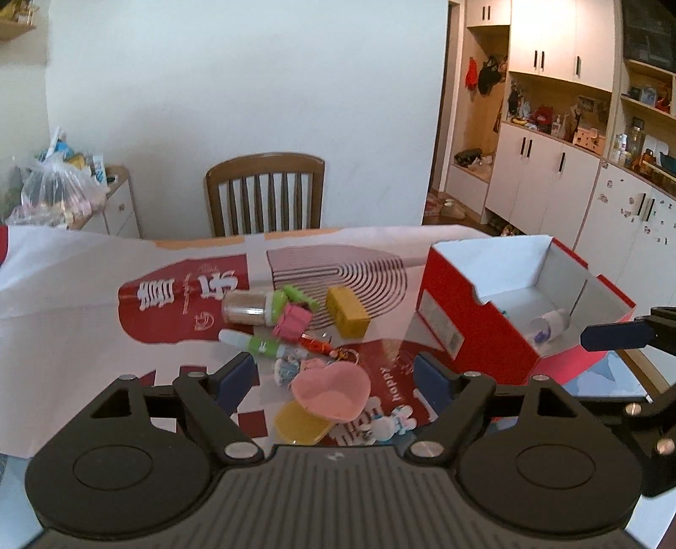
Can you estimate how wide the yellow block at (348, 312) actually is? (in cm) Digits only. 4.2
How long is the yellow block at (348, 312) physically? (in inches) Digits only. 3.1
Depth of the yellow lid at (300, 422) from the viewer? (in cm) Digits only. 27.9
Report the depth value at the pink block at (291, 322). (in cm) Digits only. 37.1
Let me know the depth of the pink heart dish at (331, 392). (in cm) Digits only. 28.7
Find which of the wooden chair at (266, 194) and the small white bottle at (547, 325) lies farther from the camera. wooden chair
